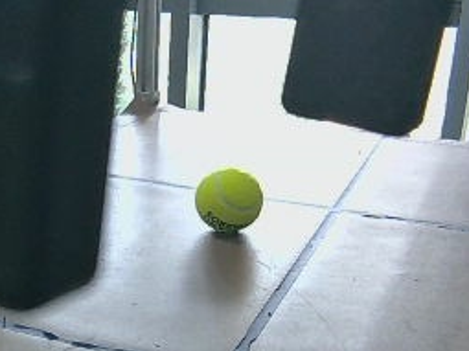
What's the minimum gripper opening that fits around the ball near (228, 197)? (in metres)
0.063 metres
